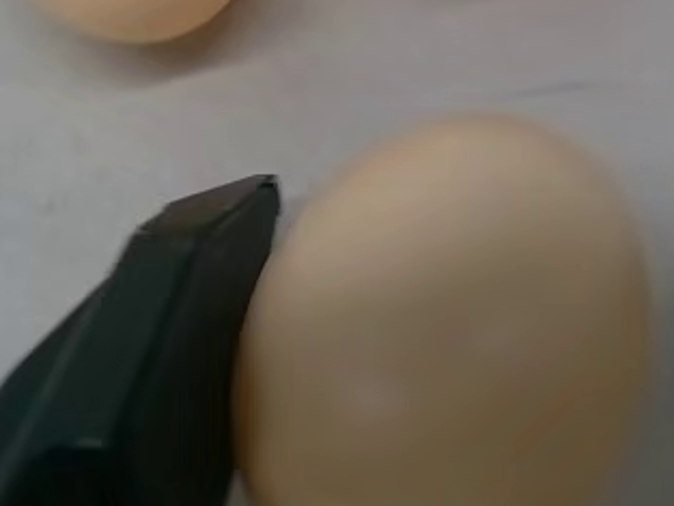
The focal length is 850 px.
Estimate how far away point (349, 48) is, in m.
0.116
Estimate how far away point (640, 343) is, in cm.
8.2
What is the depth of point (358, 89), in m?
0.113
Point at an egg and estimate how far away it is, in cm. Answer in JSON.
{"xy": [442, 364], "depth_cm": 7.1}
